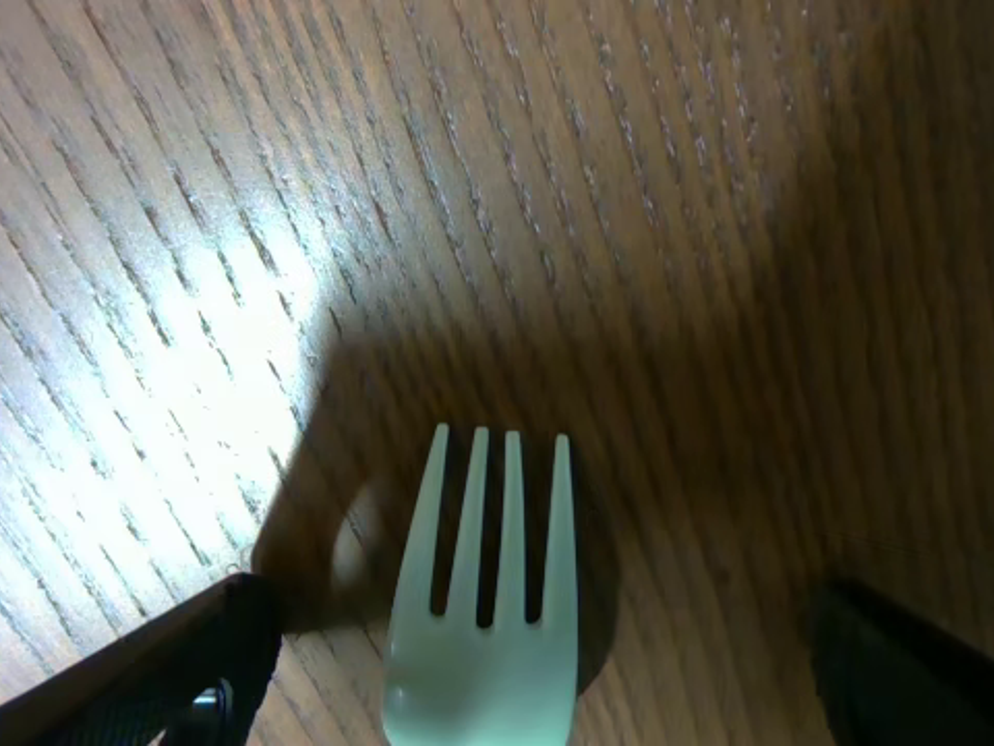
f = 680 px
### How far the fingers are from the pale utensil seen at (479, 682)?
0.012 metres

